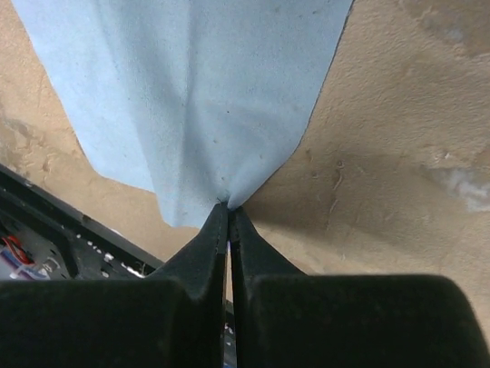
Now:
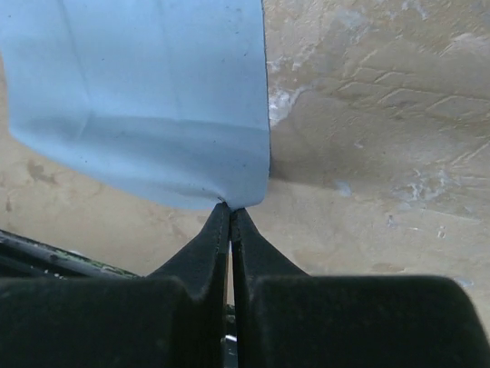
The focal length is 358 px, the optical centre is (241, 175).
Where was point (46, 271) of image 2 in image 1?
[78, 236]
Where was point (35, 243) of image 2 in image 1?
[70, 207]
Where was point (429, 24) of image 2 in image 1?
out of view
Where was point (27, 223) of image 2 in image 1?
[65, 188]
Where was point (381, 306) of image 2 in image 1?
on the gripper
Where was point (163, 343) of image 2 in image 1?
on the gripper
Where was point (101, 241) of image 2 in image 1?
[151, 234]
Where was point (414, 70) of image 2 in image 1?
out of view
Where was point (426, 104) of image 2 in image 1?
out of view
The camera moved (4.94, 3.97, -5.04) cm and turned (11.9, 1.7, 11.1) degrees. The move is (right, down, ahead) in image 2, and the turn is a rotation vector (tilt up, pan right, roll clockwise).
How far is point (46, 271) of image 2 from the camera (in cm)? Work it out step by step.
Match in image 1: (78, 236)
Lens distortion: small
Without the rotation = (78, 236) rotated by (-11.9, -1.7, -11.1) degrees = (77, 353)
Disparity in y = 353 - 271 = 82 px
Pixels from centre = 353 - 175 = 178 px
Depth = (focal length · move down - pixels from centre · move ahead) / disparity = (358 · 3.97 - 178 · (-5.04)) / 82 = (1421.26 - (-897.12)) / 82 = 2318.38 / 82 = 28.3 cm
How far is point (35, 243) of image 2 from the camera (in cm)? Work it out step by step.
Match in image 1: (70, 207)
Lens distortion: small
Without the rotation = (70, 207) rotated by (-11.9, -1.7, -11.1) degrees = (65, 322)
Disparity in y = 322 - 243 = 79 px
Pixels from centre = 322 - 175 = 147 px
Depth = (focal length · move down - pixels from centre · move ahead) / disparity = (358 · 3.97 - 147 · (-5.04)) / 79 = (1421.26 - (-740.88)) / 79 = 2162.14 / 79 = 27.4 cm
